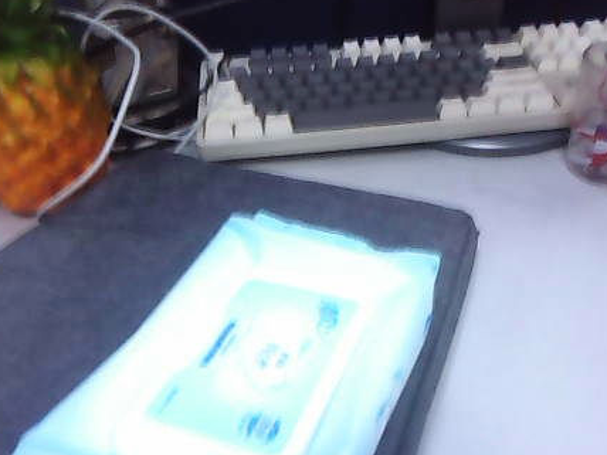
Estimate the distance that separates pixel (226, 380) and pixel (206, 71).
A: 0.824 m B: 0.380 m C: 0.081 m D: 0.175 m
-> B
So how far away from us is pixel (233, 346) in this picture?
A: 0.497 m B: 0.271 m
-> B
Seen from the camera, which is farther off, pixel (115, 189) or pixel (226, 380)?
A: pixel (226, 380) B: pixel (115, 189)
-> B
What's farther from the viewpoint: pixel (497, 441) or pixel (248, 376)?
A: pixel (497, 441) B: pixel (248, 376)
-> A
